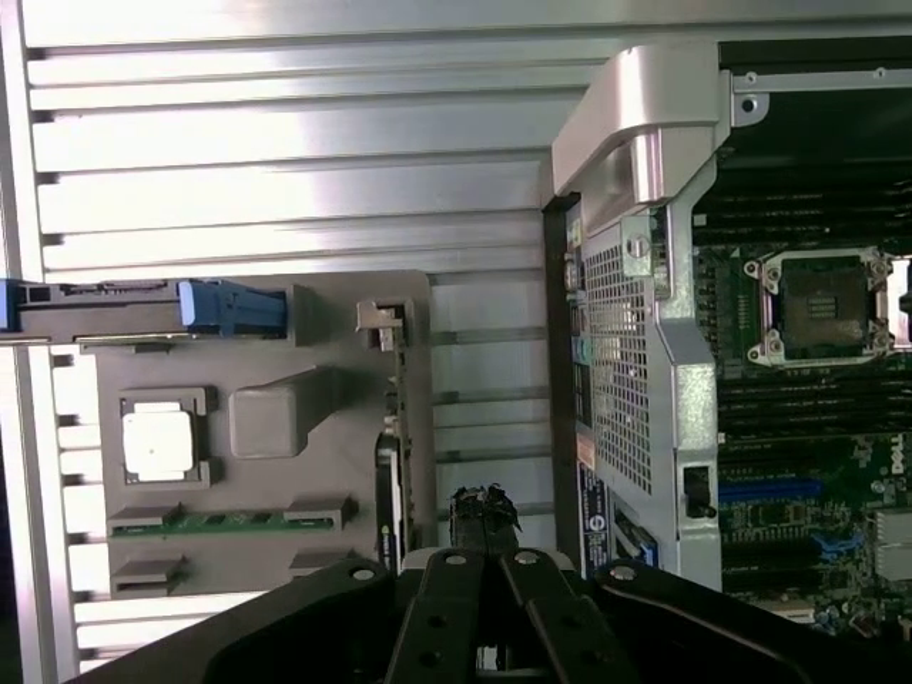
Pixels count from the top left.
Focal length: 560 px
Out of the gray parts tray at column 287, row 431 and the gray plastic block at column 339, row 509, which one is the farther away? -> the gray plastic block
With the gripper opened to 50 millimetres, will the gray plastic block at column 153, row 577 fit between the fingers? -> yes
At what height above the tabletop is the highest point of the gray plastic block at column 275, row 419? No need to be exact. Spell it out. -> one hundred forty-one millimetres
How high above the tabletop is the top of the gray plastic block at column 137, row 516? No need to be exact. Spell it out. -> twenty-nine millimetres
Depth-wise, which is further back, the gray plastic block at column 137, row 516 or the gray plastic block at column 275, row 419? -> the gray plastic block at column 137, row 516
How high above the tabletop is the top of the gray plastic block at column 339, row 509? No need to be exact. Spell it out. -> twenty-two millimetres
